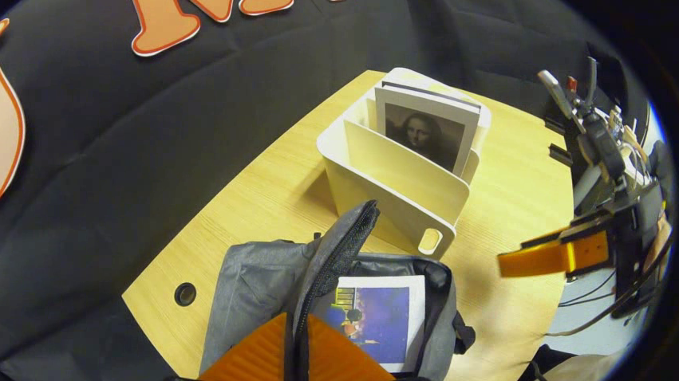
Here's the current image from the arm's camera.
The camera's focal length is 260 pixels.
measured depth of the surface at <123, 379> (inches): 10.6
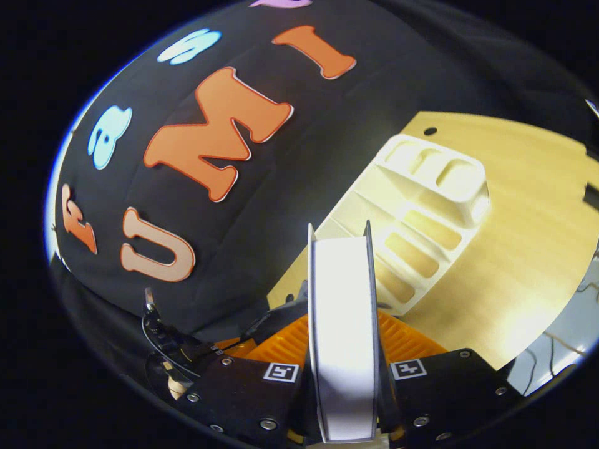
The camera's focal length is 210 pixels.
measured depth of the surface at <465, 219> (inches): 11.7
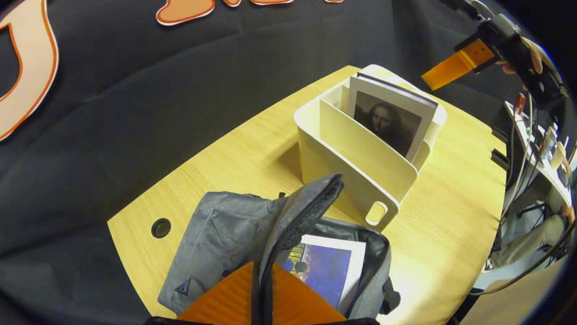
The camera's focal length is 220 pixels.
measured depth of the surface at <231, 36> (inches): 15.5
